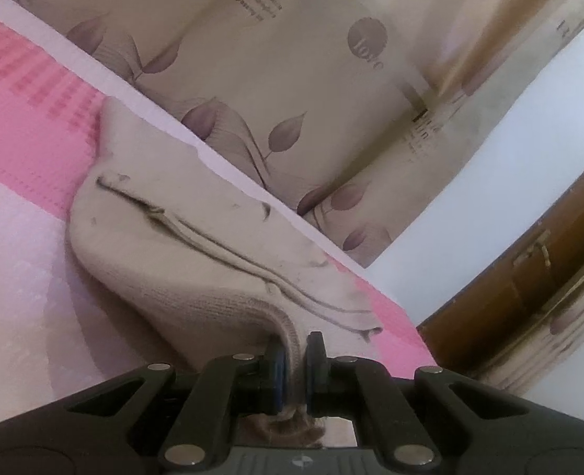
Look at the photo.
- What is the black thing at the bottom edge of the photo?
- It is the gripper that the camera is mounted with.
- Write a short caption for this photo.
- A black gripper reaches towards a beige garment lying on a pink and white surface.
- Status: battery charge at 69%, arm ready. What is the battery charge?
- 69%
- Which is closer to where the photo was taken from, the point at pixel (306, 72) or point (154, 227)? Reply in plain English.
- Of the point at pixel (306, 72) and point (154, 227), the shallower in depth is point (154, 227).
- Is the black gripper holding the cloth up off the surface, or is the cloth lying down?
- Mostly lying down
